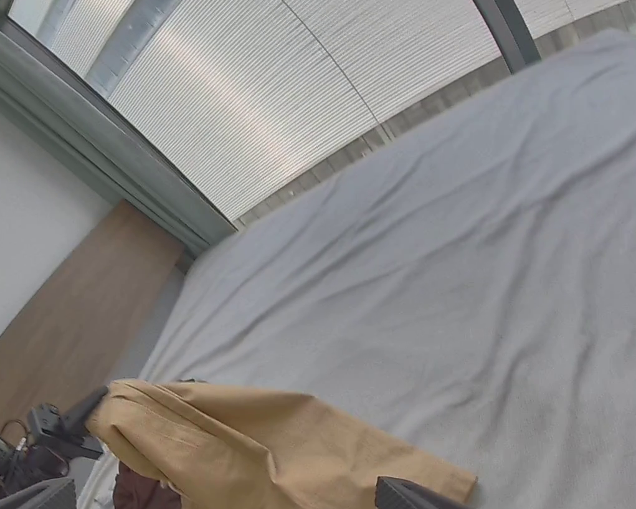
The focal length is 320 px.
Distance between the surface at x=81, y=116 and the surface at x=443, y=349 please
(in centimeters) It's about 148.2 centimeters.
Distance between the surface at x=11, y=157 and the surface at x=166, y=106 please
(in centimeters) It's about 73.2 centimeters.
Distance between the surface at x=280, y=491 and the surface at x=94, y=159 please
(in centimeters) It's about 147.2 centimeters.
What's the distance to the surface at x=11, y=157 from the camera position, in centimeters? The camera is 100.1 centimeters from the surface at x=11, y=157.
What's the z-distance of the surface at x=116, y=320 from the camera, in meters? 1.046 meters or so.
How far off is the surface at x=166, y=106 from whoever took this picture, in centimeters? 125.0 centimeters from the camera.
